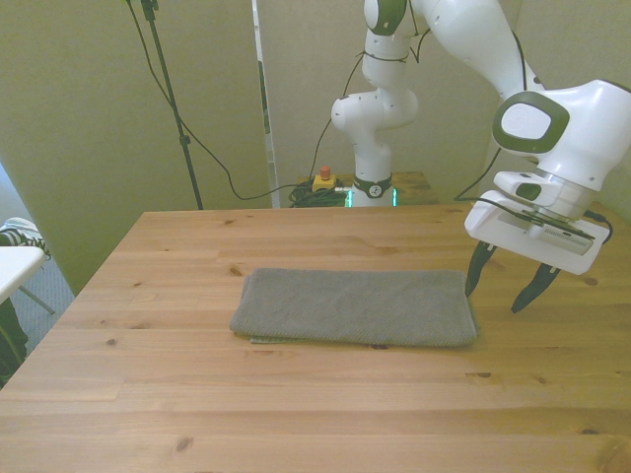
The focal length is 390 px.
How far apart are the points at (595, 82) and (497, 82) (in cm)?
20.5
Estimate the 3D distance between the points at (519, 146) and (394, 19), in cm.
37.7
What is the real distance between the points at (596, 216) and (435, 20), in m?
0.416
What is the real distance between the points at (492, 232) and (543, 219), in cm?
6.9
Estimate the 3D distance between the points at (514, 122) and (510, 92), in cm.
16.2
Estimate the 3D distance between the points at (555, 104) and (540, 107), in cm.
1.9
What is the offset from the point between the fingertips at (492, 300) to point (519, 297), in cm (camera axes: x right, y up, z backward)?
4.4, 0.5, -0.1
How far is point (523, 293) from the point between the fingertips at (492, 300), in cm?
4.9
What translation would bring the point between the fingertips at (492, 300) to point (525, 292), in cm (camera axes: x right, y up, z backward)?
4.9, 1.5, 1.2
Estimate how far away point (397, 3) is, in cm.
73.5
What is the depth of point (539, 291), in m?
0.616
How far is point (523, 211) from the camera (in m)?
0.561
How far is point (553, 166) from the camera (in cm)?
53.8
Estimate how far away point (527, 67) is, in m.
0.669
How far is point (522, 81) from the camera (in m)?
0.672
